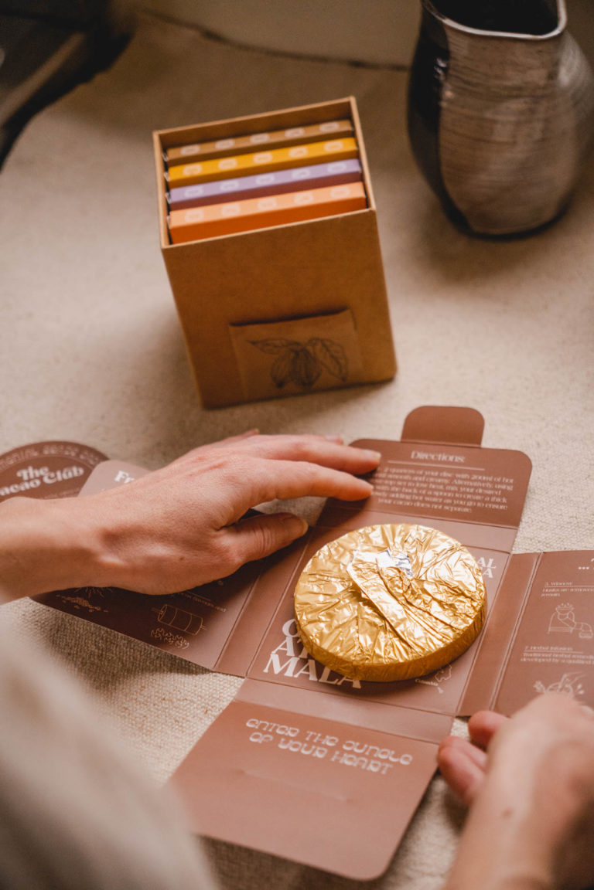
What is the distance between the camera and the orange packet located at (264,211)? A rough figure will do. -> 577mm.
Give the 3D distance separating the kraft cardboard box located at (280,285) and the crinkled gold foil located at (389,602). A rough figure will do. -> 172mm.
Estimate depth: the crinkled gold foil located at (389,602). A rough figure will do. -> 500mm.
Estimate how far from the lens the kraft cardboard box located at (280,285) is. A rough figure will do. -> 583mm.
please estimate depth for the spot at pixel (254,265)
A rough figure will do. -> 573mm.
